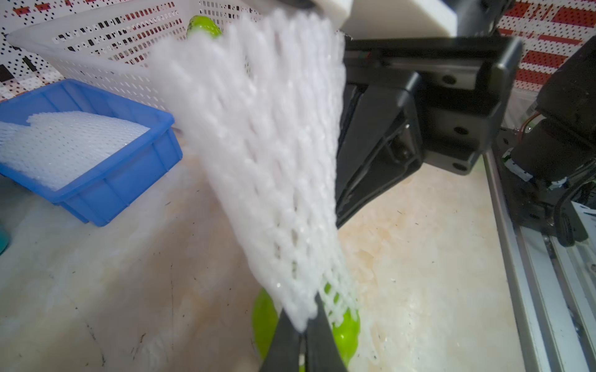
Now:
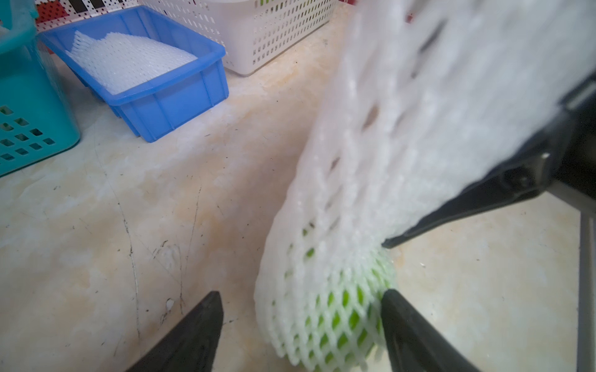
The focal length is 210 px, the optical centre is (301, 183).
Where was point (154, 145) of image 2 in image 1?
[107, 228]
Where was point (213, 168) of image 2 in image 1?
[181, 238]
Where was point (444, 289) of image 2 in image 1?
[414, 296]
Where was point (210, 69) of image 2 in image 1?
[161, 138]
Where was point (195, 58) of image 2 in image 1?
[142, 128]
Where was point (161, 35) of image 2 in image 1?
[95, 106]
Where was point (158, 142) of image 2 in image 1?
[112, 223]
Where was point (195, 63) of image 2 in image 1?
[145, 137]
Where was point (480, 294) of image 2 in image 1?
[441, 291]
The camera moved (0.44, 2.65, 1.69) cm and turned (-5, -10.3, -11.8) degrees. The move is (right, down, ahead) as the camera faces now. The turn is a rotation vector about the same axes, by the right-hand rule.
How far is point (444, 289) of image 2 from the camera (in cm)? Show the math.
Same point in image 1: (414, 296)
Lens distortion: small, but non-square pixels can throw off triangulation
Estimated depth ≈ 16.8 cm
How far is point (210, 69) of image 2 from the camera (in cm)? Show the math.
Same point in image 1: (161, 138)
Lens distortion: small, but non-square pixels can throw off triangulation
Estimated depth ≈ 24.9 cm
